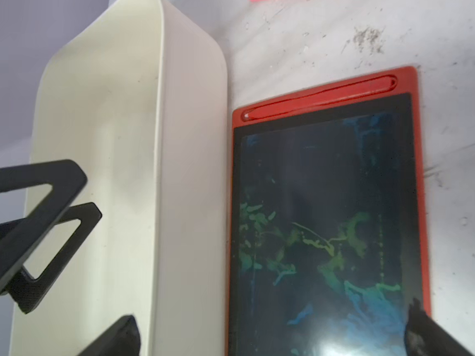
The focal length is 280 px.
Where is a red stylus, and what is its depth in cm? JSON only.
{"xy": [318, 97], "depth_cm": 20.2}
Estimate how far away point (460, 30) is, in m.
0.157
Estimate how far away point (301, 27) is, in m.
0.219
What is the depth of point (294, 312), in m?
0.196
